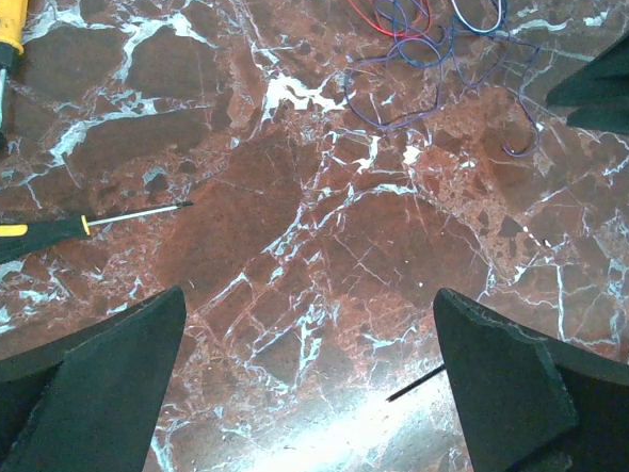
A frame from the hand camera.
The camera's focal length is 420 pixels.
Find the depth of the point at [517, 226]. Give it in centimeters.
42.5 centimeters.
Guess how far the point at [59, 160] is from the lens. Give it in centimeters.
29.7 centimeters.
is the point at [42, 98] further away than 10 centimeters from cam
Yes.
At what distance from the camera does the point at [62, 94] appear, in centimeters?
30.4 centimeters.
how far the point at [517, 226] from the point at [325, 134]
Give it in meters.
0.220 meters.
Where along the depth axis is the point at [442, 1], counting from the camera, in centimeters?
43.9 centimeters.
